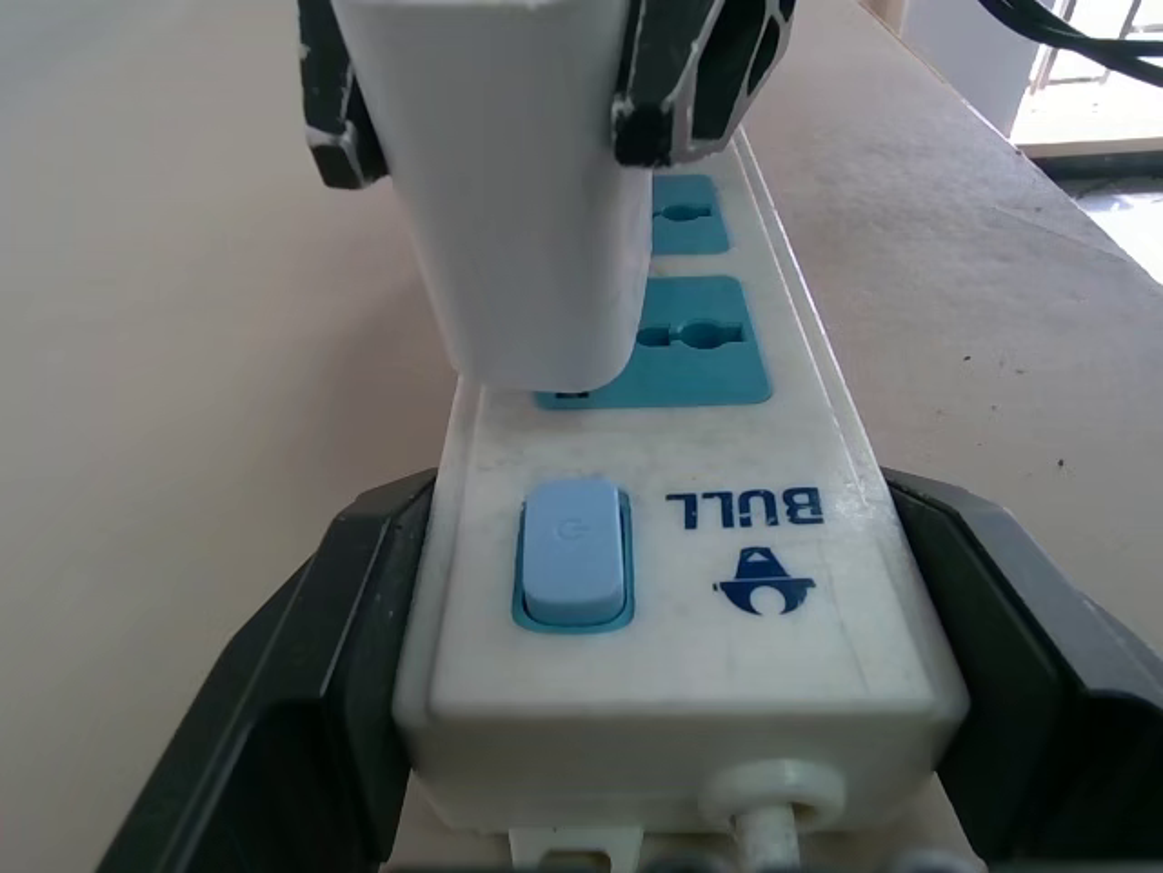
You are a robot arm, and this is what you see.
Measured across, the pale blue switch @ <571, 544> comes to 1.0 cm.
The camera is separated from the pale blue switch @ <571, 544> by 7.8 cm.
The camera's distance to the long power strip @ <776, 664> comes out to 7.0 cm.
